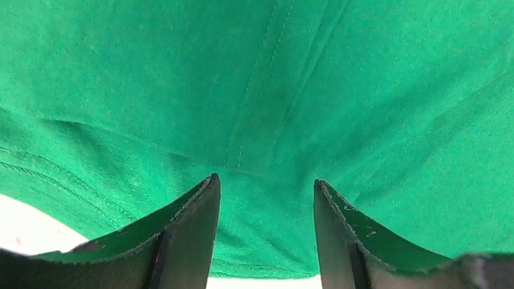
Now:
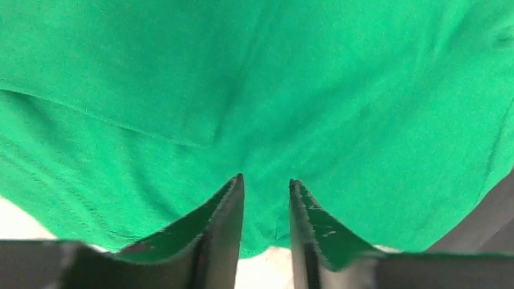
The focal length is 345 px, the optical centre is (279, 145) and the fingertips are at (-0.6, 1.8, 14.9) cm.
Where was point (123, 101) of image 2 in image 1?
[171, 125]
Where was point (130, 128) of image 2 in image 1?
[178, 153]
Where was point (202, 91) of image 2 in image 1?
[255, 110]
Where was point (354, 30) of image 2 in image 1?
[431, 28]
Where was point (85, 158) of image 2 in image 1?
[136, 181]
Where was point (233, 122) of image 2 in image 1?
[290, 140]
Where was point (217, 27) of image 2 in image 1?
[271, 39]
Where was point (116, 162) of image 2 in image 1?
[167, 185]
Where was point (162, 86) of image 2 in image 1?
[213, 107]
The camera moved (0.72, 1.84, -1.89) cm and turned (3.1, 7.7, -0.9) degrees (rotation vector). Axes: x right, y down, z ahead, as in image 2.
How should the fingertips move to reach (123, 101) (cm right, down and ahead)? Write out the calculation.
Match in image 1: (171, 125)
Lens distortion: small
Without the rotation = (171, 125) rotated by (-3.1, -7.7, 0.9) degrees = (118, 141)
Disparity in y = 141 - 101 = 40 px
Pixels from centre = 141 - 145 = -4 px
Depth = (focal length * move down - pixels from centre * move ahead) / disparity = (345 * 1.84 - (-4) * (-1.89)) / 40 = (634.8 - 7.56) / 40 = 627.24 / 40 = 15.7 cm
Right of the camera = (x - centre x) * depth / focal length = (123 - 279) * 15.7 / 345 = -7.1 cm
Down from the camera = (y - centre y) * depth / focal length = (101 - 145) * 15.7 / 345 = -2.0 cm
From the fingertips = (right, down, depth) - fingertips = (-7.1, -2.0, 15.7) - (-0.6, 1.8, 14.9) = (-6.5, -3.8, 0.8) cm
Would the fingertips close on that exact spot? no
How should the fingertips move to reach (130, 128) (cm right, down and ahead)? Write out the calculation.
Match in image 1: (178, 153)
Lens distortion: small
Without the rotation = (178, 153) rotated by (-3.1, -7.7, 0.9) degrees = (125, 171)
Disparity in y = 171 - 128 = 43 px
Pixels from centre = 171 - 145 = 26 px
Depth = (focal length * move down - pixels from centre * move ahead) / disparity = (345 * 1.84 - 26 * (-1.89)) / 43 = (634.8 - (-49.14)) / 43 = 683.94 / 43 = 15.9 cm
Right of the camera = (x - centre x) * depth / focal length = (130 - 279) * 15.9 / 345 = -6.9 cm
Down from the camera = (y - centre y) * depth / focal length = (128 - 145) * 15.9 / 345 = -0.8 cm
From the fingertips = (right, down, depth) - fingertips = (-6.9, -0.8, 15.9) - (-0.6, 1.8, 14.9) = (-6.3, -2.6, 1.0) cm
Would the fingertips close on that exact spot? no
